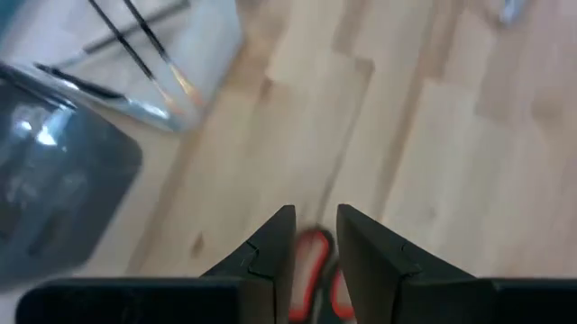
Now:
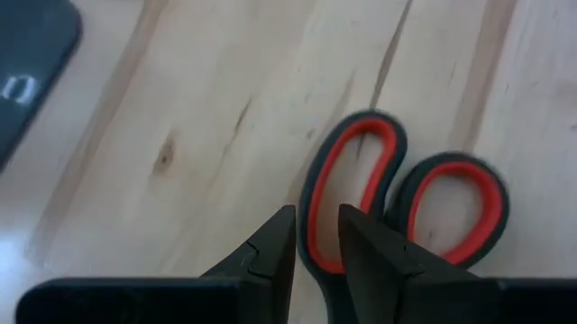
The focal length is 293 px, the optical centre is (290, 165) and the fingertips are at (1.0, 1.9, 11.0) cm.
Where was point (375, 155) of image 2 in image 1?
[318, 251]
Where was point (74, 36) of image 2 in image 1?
[137, 167]
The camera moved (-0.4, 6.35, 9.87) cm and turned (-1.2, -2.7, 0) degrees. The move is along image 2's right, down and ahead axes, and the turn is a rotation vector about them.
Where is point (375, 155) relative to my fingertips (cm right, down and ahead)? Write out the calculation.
Match in image 1: (318, 251)
Lens distortion: small
With the camera's turn undone = (318, 251) rotated by (1.2, 2.7, 0) degrees = (332, 245)
Shift in y = 245 − 155 = 90 px
Pixels from centre = 245 − 165 = 80 px
Depth = (focal length × move down − pixels from centre × move ahead) / shift = (293 × 6.35 − 80 × 9.87) / 90 = (1860.55 − 789.6) / 90 = 1070.95 / 90 = 11.9 cm
Right of the camera = (x − centre x) × depth / focal length = (375 − 290) × 11.9 / 293 = 3.5 cm
Down from the camera = (y − centre y) × depth / focal length = (155 − 165) × 11.9 / 293 = -0.4 cm
From the fingertips = (right, down, depth) − fingertips = (3.5, -0.4, 11.9) − (1.0, 1.9, 11.0) = (2.5, -2.3, 0.9) cm
Would the fingertips close on that exact spot? no
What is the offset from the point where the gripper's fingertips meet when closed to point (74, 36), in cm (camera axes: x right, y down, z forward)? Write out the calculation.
Match in image 1: (137, 167)
Lens distortion: small
With the camera's turn undone = (137, 167) rotated by (1.2, 2.7, 0) degrees = (154, 161)
Shift in y = 161 − 36 = 125 px
Pixels from centre = 161 − 165 = -4 px
Depth = (focal length × move down − pixels from centre × move ahead) / shift = (293 × 6.35 − (-4) × 9.87) / 125 = (1860.55 − (-39.48)) / 125 = 1900.03 / 125 = 15.2 cm
Right of the camera ≈ -11.4 cm
Down from the camera ≈ -6.8 cm
From the fingertips = (right, down, depth) − fingertips = (-11.4, -6.8, 15.2) − (1.0, 1.9, 11.0) = (-12.4, -8.7, 4.2) cm
Would the fingertips close on that exact spot? no
